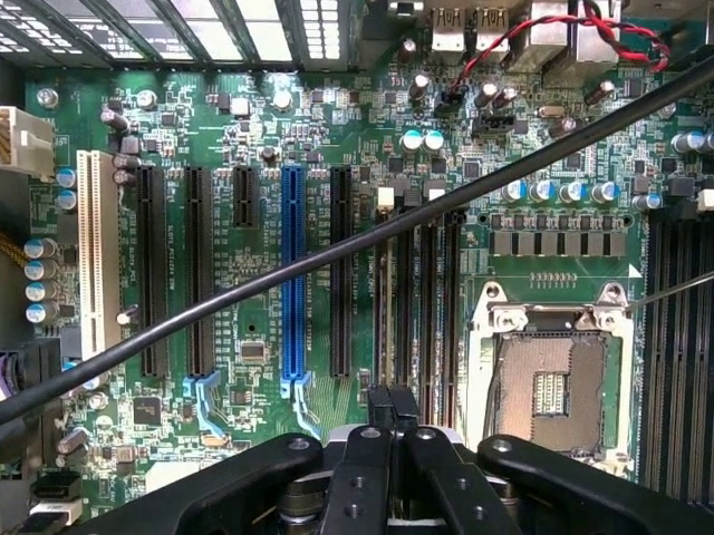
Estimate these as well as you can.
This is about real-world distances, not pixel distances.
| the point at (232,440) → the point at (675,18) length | 10.3 in |
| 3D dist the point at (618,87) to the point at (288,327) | 7.1 in |
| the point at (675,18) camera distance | 7.1 in |
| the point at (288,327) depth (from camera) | 7.4 in |
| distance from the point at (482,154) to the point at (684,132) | 3.7 in |
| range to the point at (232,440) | 7.8 in |
